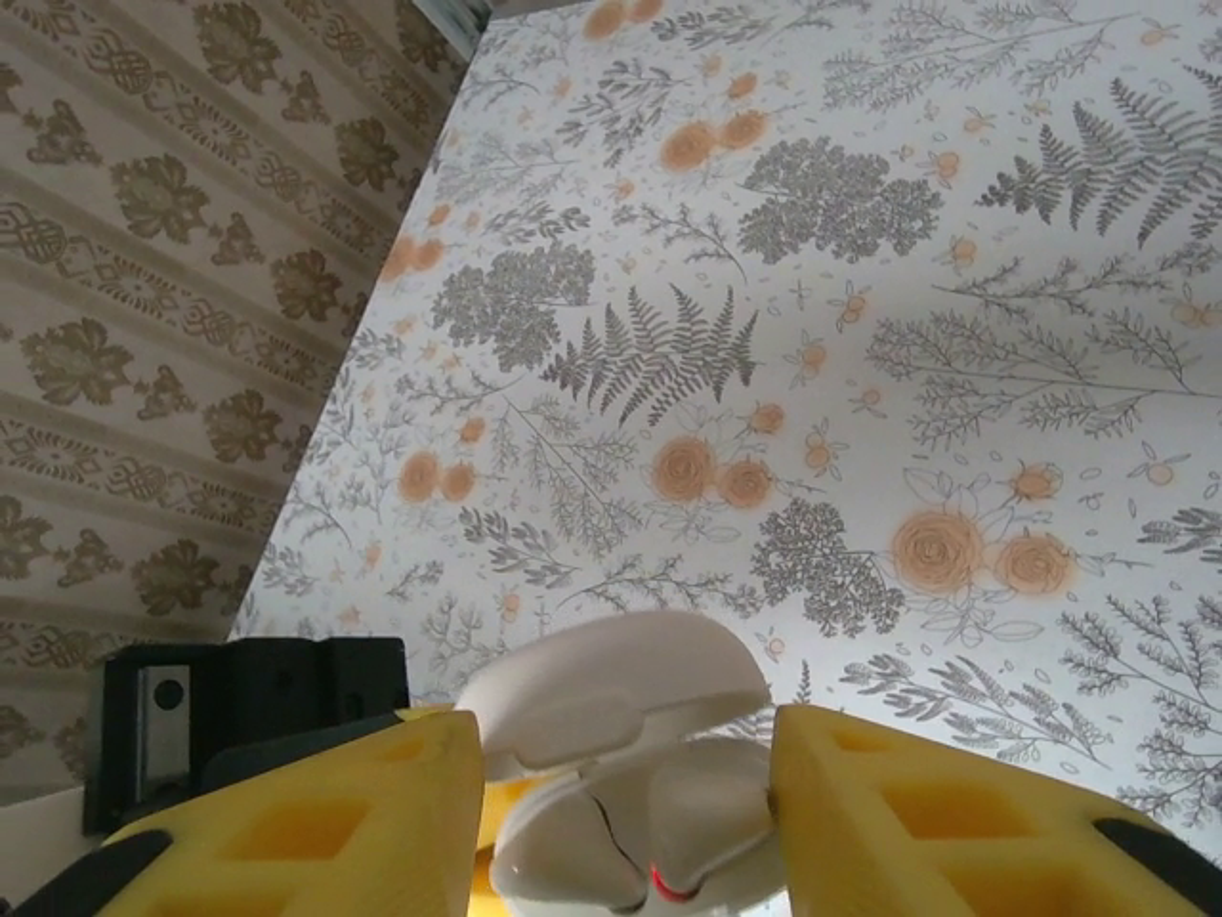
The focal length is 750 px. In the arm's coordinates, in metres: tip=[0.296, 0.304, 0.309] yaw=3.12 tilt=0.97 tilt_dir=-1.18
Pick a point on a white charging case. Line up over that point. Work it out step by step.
White charging case: at (600, 705)
Where the gripper would land: (626, 742)
Gap right in the image ≈ -0.002 m
Gap up in the image ≈ 0.005 m
Image right, in the arm's axes = (cos(yaw), sin(yaw)) = (cos(3.12), sin(3.12)) = (-1.000, 0.022)
Image up, in the arm's axes = (-sin(yaw), cos(yaw)) = (-0.022, -1.000)
Move = gap right × image right + gap up × image up = -0.002 × (-1.000, 0.022) + 0.005 × (-0.022, -1.000) = (0.002, -0.005) m
Target = tip + move = (0.296, 0.304) + (0.002, -0.005) = (0.298, 0.299) m
Distance to move = √(0.002² + (-0.005)²) = 0.005 m
Already lined up (within 0.02 m)? 0.005 < 0.02, so yes
